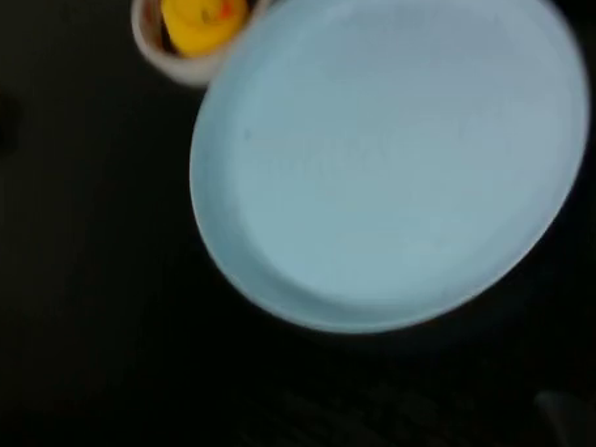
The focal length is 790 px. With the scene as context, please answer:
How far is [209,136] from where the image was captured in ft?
1.335

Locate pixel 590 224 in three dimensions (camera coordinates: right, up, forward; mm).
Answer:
(118, 0, 326)

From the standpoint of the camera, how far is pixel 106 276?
42.5 cm

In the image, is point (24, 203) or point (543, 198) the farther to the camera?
point (24, 203)

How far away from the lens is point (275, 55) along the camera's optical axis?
41.3 cm

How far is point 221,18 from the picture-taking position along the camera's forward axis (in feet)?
1.439

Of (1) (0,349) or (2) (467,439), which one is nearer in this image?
(2) (467,439)

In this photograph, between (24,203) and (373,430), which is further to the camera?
(24,203)

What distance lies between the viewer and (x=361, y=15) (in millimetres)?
401

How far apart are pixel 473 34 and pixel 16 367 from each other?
29.6 cm

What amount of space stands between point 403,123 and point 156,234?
143 mm

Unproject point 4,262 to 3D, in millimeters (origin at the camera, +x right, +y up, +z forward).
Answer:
(-172, -23, 460)

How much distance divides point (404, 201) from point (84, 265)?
0.184 m

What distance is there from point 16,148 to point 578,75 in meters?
0.323

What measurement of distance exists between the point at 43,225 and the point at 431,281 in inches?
9.25

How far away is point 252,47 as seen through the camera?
41.3 cm

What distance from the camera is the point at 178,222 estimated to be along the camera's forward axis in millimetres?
417

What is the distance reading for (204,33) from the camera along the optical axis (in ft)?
1.445

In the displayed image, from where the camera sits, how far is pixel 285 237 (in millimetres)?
383

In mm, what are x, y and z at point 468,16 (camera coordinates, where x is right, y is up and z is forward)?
(79, 97, 377)
